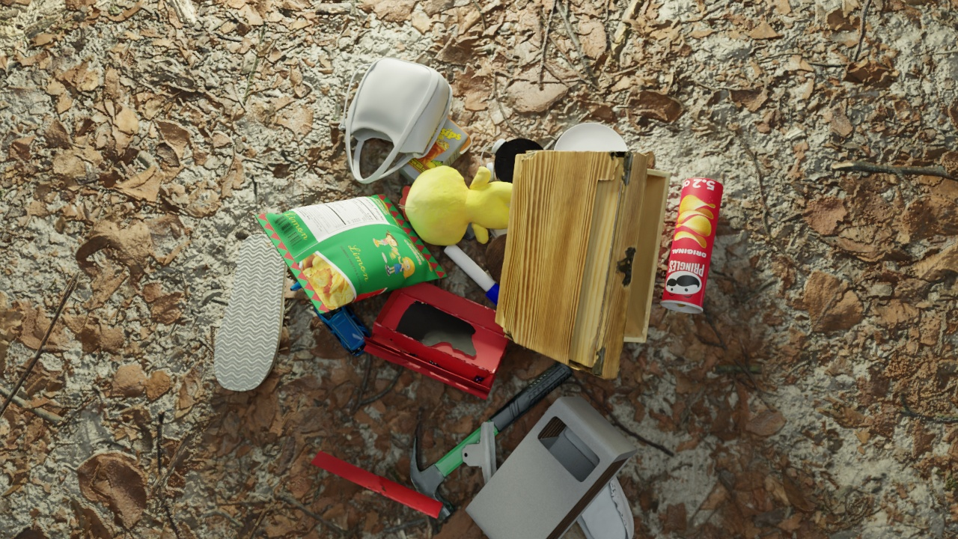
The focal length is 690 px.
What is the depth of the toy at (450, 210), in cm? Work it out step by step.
Edge pixels: (402, 205), (510, 205)
True size across the view ≈ 17.9 cm
Size in the image = 510 - 402 = 108 px
Distance = focal length · true size / size in the image = 690 · 17.9 / 108 = 114.4 cm
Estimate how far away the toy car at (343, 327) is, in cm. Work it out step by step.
Edge pixels: (325, 313), (360, 354)
True size across the view ≈ 9.1 cm
Size in the image = √((360 - 325)² + (354 - 313)²) = 54 px
Distance = focal length · true size / size in the image = 690 · 9.1 / 54 = 116.3 cm
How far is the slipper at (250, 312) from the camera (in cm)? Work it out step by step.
Edge pixels: (266, 235), (237, 391)
True size across the view ≈ 26.8 cm
Size in the image = √((266 - 237)² + (391 - 235)²) = 159 px
Distance = focal length · true size / size in the image = 690 · 26.8 / 159 = 116.3 cm
